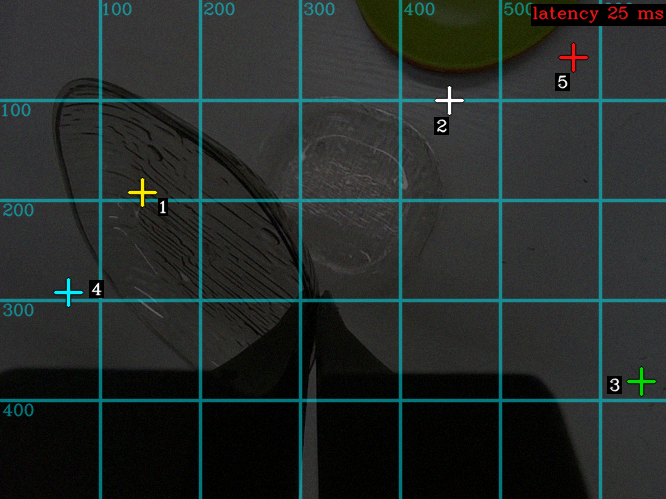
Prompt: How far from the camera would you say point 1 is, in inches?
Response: 7.0 inches

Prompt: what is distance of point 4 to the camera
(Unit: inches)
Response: 15.7 inches

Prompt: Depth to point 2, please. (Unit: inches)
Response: 11.4 inches

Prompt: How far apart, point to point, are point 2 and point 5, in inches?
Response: 3.2 inches

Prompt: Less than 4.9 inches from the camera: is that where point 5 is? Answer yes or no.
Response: No

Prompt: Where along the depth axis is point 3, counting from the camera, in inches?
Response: 11.5 inches

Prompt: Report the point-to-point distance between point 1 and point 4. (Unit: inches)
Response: 11.4 inches

